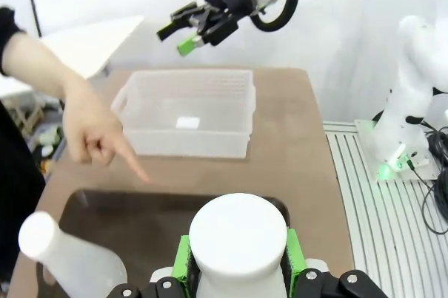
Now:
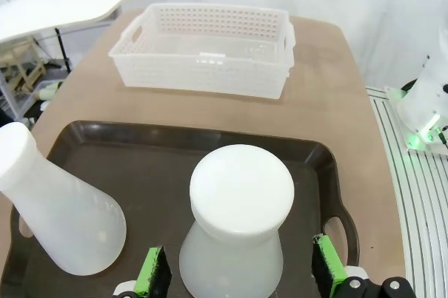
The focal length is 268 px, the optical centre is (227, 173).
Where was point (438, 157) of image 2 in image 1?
[408, 182]
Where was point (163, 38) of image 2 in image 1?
[146, 103]
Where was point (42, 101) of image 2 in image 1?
[42, 146]
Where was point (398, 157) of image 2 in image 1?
[366, 189]
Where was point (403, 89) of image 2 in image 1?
[373, 119]
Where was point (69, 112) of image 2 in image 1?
[73, 177]
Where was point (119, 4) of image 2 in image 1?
[107, 62]
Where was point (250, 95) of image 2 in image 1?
[220, 156]
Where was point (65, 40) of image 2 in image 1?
hidden
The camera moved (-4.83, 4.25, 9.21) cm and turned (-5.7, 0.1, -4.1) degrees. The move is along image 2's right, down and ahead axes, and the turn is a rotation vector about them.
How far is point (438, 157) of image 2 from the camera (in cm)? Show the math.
Match in image 1: (408, 182)
Lens distortion: too large to triangulate
Estimated depth ≈ 58.3 cm
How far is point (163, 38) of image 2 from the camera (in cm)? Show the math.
Match in image 1: (146, 103)
Lens distortion: too large to triangulate
Estimated depth ≈ 52.5 cm
